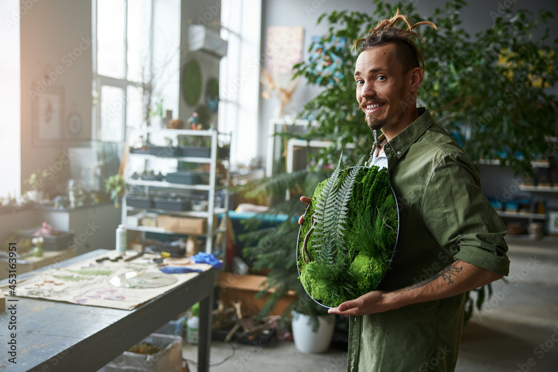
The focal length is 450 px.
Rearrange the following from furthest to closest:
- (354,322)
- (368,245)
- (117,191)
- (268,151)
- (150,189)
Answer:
1. (268,151)
2. (150,189)
3. (117,191)
4. (354,322)
5. (368,245)

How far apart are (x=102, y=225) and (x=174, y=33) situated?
2808mm

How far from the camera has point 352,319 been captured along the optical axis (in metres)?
1.25

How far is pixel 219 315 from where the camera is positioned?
3.47 m

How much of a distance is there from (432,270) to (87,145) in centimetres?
342

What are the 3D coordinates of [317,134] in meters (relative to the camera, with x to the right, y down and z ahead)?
(0.26, -0.35, 3.00)

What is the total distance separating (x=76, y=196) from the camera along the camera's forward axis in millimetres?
3490

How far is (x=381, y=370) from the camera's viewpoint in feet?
3.74

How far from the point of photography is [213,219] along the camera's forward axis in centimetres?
398

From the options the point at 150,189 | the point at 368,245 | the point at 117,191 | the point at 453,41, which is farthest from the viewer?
the point at 150,189

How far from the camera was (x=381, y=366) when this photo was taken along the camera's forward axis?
3.74 ft

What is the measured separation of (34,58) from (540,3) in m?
8.09

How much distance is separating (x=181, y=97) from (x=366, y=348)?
513 centimetres

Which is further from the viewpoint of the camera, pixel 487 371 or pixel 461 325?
pixel 487 371

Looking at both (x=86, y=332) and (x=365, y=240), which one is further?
(x=86, y=332)

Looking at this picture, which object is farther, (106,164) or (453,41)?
(106,164)

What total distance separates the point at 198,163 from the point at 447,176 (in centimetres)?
421

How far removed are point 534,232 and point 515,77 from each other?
222 inches

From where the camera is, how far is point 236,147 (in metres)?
8.56

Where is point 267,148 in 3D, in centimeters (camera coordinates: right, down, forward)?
(-24, -75, 904)

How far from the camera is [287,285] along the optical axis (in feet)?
9.95

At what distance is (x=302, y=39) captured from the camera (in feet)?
28.7

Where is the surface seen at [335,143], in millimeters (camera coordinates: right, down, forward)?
(350, -265, 2805)
